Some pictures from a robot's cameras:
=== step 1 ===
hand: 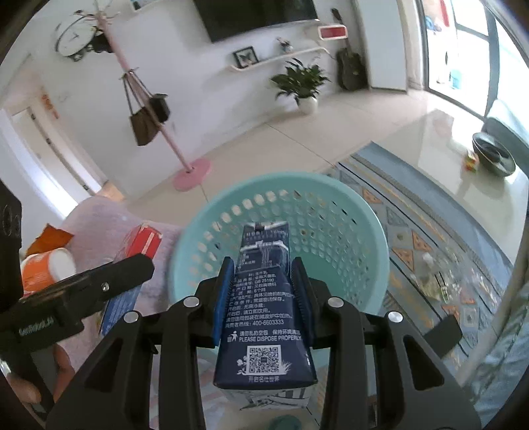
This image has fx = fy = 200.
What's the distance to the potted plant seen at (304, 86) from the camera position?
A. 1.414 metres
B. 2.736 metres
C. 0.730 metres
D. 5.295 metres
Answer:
A.
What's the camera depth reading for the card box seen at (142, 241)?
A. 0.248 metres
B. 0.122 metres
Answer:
B.
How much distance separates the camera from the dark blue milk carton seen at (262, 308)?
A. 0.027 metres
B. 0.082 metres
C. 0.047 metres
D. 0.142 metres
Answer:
B.
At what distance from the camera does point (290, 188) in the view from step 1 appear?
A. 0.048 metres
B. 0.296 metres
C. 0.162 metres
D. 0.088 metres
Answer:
B.
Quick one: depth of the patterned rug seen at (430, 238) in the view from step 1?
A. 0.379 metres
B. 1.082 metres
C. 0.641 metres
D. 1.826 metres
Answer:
A.
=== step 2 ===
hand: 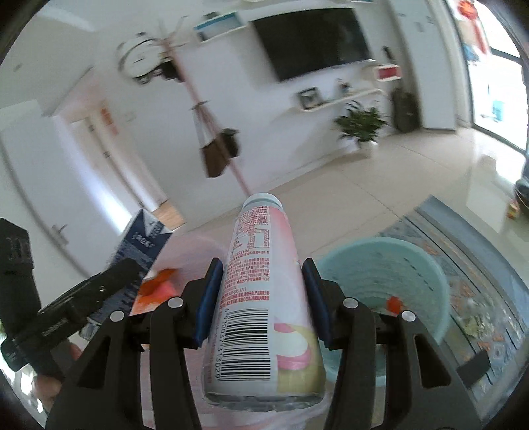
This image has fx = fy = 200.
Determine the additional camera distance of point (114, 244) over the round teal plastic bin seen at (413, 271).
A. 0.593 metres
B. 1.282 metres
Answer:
B.
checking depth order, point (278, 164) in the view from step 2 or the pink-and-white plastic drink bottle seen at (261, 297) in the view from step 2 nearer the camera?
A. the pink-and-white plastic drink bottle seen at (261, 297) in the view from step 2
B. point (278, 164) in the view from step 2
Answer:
A.
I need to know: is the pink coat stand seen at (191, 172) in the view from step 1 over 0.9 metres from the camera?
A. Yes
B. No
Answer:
A.
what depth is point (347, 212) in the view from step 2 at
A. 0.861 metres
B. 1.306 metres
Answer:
B.
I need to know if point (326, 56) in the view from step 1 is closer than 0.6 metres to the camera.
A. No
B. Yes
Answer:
A.
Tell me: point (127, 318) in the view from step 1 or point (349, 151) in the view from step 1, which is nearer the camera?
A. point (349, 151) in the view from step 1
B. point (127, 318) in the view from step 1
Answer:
B.
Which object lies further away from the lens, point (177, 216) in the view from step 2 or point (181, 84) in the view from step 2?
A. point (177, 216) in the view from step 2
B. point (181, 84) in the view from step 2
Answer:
A.
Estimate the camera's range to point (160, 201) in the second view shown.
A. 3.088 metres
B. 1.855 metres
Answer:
A.
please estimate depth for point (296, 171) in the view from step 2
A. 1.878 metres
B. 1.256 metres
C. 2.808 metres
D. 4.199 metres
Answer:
A.
